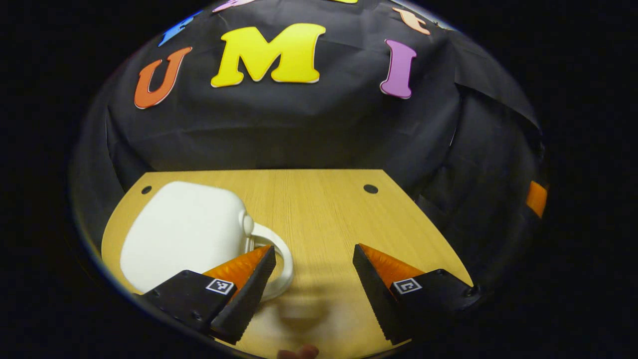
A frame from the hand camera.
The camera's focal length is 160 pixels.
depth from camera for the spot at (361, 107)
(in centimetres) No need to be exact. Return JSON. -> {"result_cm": 42}
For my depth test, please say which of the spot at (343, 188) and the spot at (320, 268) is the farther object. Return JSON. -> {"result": "spot at (343, 188)"}
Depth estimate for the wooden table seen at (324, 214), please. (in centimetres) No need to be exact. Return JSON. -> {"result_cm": 35}
